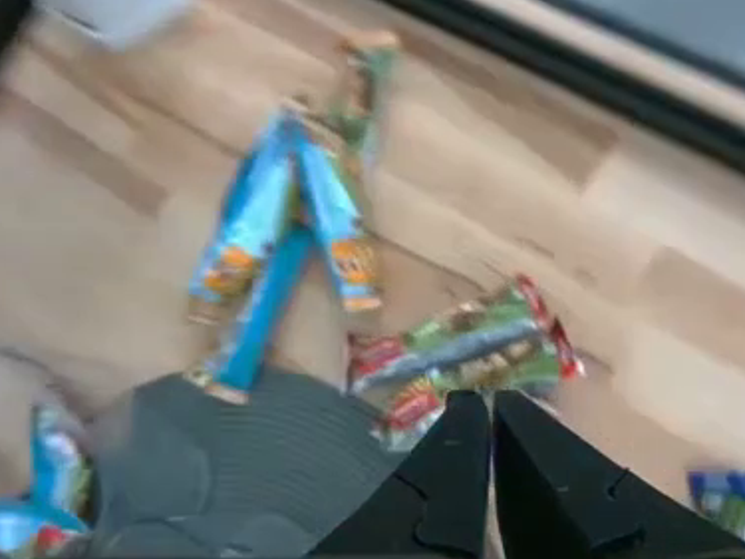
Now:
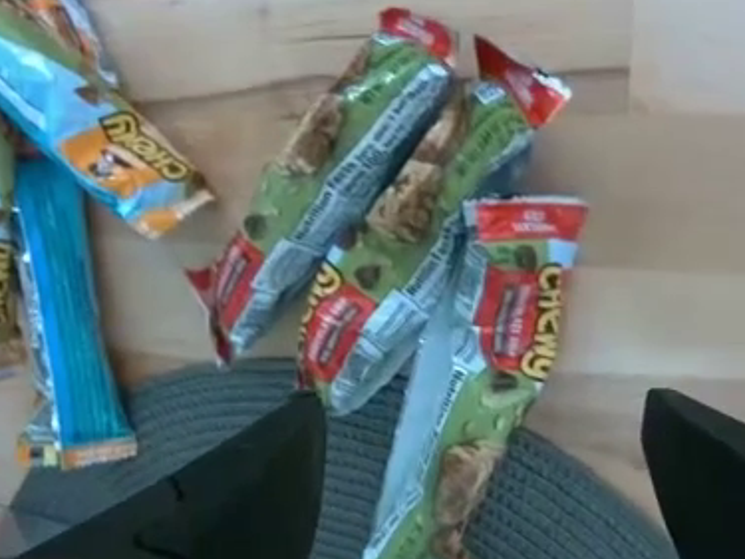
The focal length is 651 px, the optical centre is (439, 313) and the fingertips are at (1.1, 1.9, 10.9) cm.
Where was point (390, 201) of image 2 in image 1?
[477, 366]
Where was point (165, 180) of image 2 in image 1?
[367, 284]
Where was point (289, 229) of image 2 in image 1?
[420, 349]
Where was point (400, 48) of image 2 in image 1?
[521, 302]
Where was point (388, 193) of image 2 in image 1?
[478, 361]
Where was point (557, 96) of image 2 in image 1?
[578, 371]
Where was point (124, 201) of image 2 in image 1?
[346, 286]
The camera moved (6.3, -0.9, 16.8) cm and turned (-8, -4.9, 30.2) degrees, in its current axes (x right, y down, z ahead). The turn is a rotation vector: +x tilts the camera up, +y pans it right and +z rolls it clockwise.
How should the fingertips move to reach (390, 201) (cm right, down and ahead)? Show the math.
Same point in image 1: (477, 366)
Lens distortion: small
Corrected for the turn = (477, 366) rotated by (8, 4.9, -30.2) degrees = (529, 238)
Disparity in x = 529 - 390 = 139 px
Pixels from centre = 529 - 439 = 90 px
Depth = (focal length * move right - pixels from centre * move ahead) / disparity = (651 * 6.3 - 90 * 16.8) / 139 = (4101.3 - 1512) / 139 = 2589.3 / 139 = 18.6 cm
Right of the camera = (x - centre x) * depth / focal length = (390 - 439) * 18.6 / 651 = -1.4 cm
Down from the camera = (y - centre y) * depth / focal length = (201 - 313) * 18.6 / 651 = -3.2 cm
From the fingertips = (right, down, depth) - fingertips = (-1.4, -3.2, 18.6) - (1.1, 1.9, 10.9) = (-2.5, -5.1, 7.7) cm
Would the fingertips close on that exact spot? no
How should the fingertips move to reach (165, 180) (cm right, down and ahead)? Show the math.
Same point in image 1: (367, 284)
Lens distortion: small
Corrected for the turn = (367, 284) rotated by (8, 4.9, -30.2) degrees = (392, 223)
Disparity in x = 392 - 165 = 227 px
Pixels from centre = 392 - 439 = -47 px
Depth = (focal length * move right - pixels from centre * move ahead) / disparity = (651 * 6.3 - (-47) * 16.8) / 227 = (4101.3 - (-789.6)) / 227 = 4890.9 / 227 = 21.5 cm
Right of the camera = (x - centre x) * depth / focal length = (165 - 439) * 21.5 / 651 = -9.0 cm
Down from the camera = (y - centre y) * depth / focal length = (180 - 313) * 21.5 / 651 = -4.4 cm
From the fingertips = (right, down, depth) - fingertips = (-9.0, -4.4, 21.5) - (1.1, 1.9, 10.9) = (-10.1, -6.3, 10.6) cm
Would the fingertips close on that exact spot? no
